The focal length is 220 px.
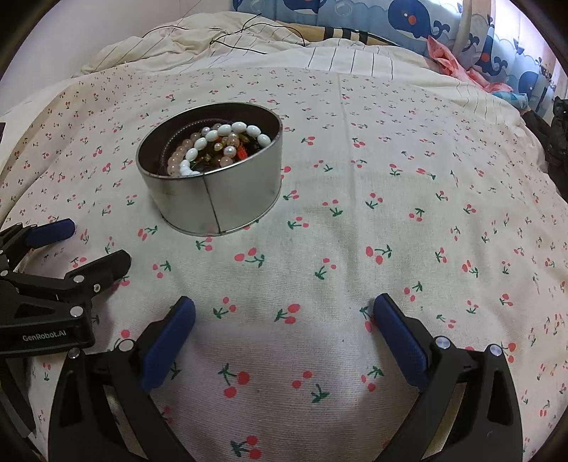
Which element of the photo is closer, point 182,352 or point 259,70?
point 182,352

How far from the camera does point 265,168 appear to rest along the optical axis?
117 millimetres

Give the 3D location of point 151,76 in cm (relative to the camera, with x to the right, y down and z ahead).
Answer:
(-36.5, -43.9, 38.6)

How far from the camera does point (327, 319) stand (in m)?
0.093

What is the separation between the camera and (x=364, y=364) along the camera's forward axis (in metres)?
0.074

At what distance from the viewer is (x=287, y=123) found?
8.14 inches

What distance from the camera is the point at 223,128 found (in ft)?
0.425

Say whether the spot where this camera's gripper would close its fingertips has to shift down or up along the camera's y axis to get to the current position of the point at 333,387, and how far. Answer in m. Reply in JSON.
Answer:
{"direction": "down", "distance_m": 0.020}

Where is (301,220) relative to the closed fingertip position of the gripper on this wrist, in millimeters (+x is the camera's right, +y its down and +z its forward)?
(9, -47, 0)

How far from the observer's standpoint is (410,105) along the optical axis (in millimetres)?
271

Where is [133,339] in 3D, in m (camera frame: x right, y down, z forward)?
(-0.078, 0.052, 0.084)

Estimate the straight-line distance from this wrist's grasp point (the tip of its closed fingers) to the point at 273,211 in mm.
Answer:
54

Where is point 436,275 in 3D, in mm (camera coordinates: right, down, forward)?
(92, 23, 108)

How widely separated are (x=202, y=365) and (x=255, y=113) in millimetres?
164

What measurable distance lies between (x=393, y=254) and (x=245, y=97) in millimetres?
277

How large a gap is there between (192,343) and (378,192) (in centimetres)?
14.5

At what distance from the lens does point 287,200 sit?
0.140m

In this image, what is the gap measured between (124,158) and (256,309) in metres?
0.206

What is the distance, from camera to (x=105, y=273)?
0.094m

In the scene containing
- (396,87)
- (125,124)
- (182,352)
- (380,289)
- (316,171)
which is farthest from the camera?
(396,87)

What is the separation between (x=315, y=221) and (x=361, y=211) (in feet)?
0.100

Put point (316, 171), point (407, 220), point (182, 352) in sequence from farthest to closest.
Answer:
point (316, 171)
point (407, 220)
point (182, 352)

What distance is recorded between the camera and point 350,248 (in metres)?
0.119

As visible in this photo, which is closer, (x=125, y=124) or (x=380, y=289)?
(x=380, y=289)

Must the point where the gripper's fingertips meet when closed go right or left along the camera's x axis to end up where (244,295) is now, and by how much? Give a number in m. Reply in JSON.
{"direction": "left", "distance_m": 0.021}

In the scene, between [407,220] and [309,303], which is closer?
[309,303]

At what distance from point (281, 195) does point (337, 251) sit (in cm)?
5.4
